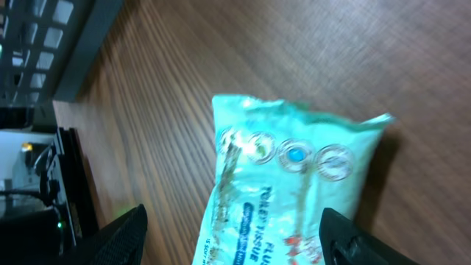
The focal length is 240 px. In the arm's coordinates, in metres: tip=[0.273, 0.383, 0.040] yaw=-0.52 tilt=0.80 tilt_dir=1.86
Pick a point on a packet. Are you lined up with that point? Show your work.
Packet: at (294, 184)
Where the gripper would land, going straight down: (257, 210)
Offset right in the image ≈ 0.018 m
Offset up in the image ≈ 0.013 m
Image right, in the arm's axes = (cos(yaw), sin(yaw)) = (cos(-0.52), sin(-0.52)) = (0.868, -0.497)
Image up, in the arm's axes = (-sin(yaw), cos(yaw)) = (0.497, 0.868)
Move = offset right * image right + offset up * image up = 0.018 * (0.868, -0.497) + 0.013 * (0.497, 0.868) = (0.022, 0.002) m
New position = tip + move = (0.273, 0.383) + (0.022, 0.002) = (0.295, 0.385) m
Distance to move = sqrt(0.022^2 + 0.002^2) = 0.022 m
Lined up (within 0.02 m)? 0.022 >= 0.02, so no
